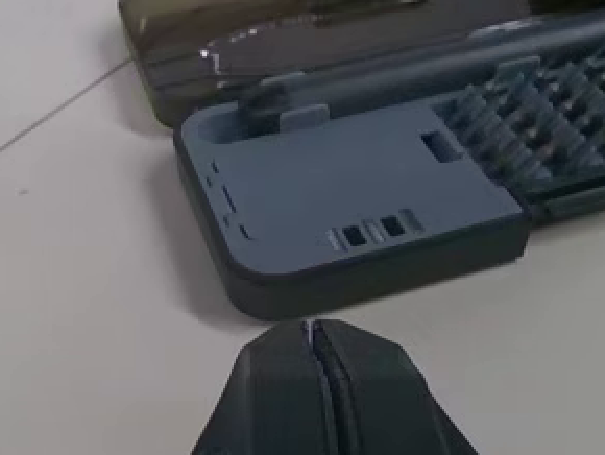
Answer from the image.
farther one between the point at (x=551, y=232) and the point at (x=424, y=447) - The point at (x=551, y=232).
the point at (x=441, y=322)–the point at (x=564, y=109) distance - 8.2 cm.
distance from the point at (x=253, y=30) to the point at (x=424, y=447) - 25.9 cm.
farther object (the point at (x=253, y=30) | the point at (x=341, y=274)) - The point at (x=253, y=30).
